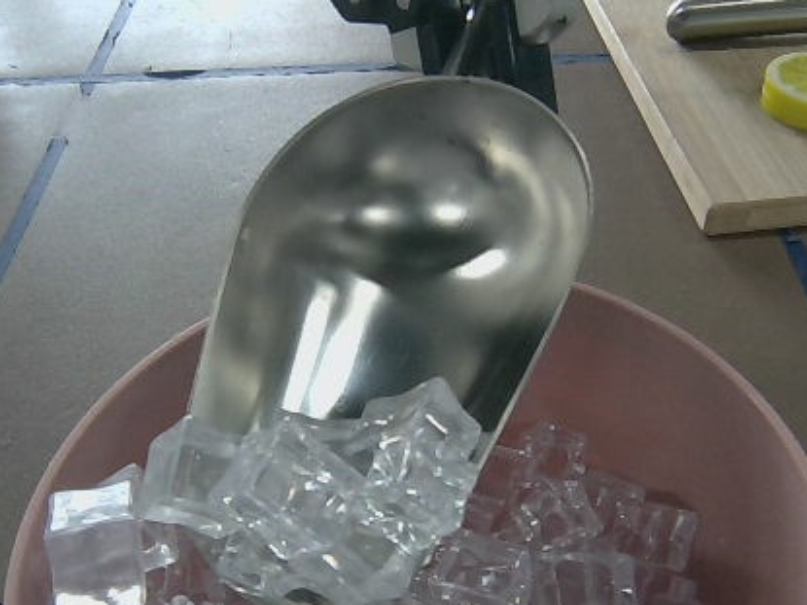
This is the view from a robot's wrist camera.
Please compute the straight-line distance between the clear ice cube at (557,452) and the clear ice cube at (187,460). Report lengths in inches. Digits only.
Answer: 5.0
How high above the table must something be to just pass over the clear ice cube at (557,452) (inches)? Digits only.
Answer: 2.0
